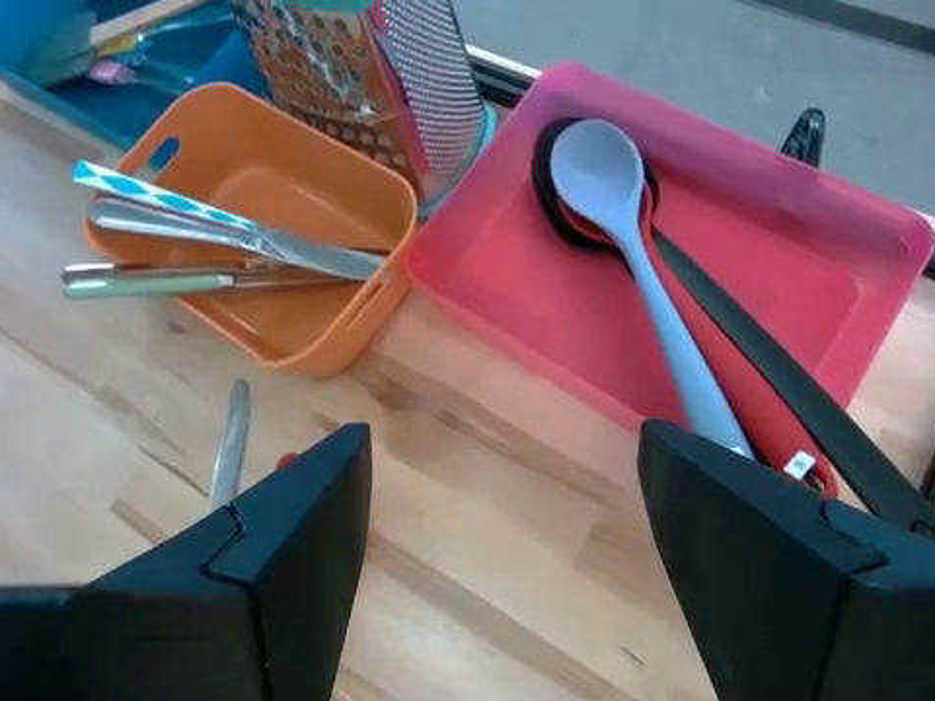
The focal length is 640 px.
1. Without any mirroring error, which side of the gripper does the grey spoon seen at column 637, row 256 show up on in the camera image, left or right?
right
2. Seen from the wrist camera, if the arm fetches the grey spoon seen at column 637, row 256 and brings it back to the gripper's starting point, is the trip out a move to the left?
no
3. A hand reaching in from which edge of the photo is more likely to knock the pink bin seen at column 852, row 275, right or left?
right
